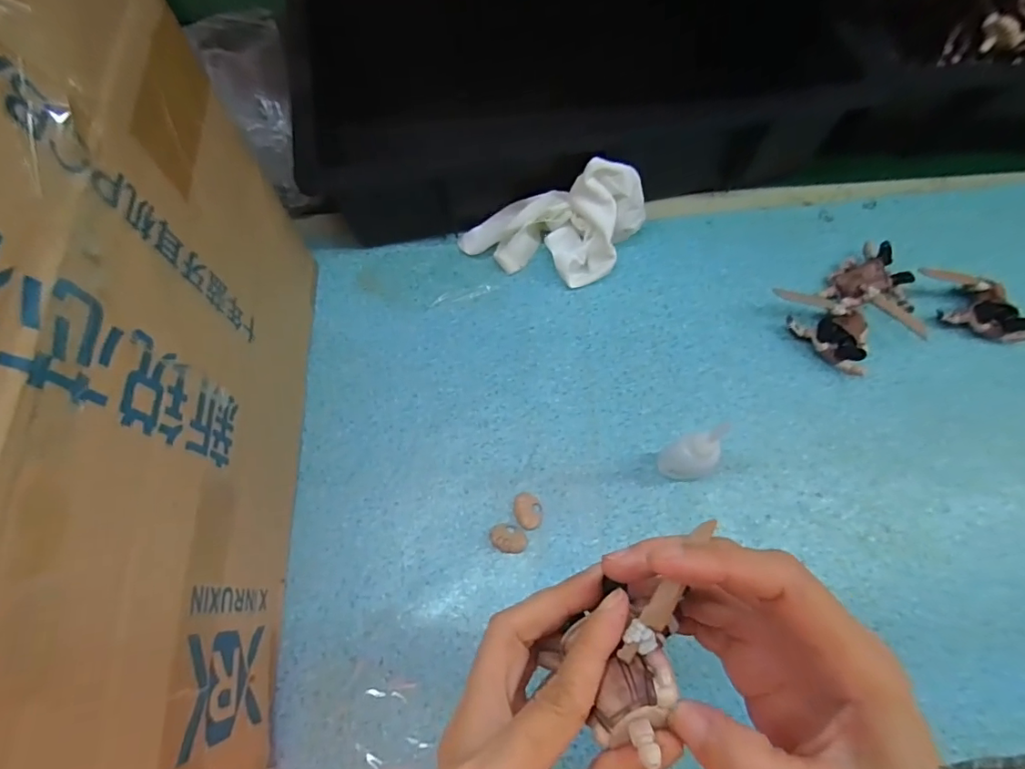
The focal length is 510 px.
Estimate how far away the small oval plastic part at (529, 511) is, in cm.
35.5
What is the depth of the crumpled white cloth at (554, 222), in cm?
40.1
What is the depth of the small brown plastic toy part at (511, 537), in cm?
34.7
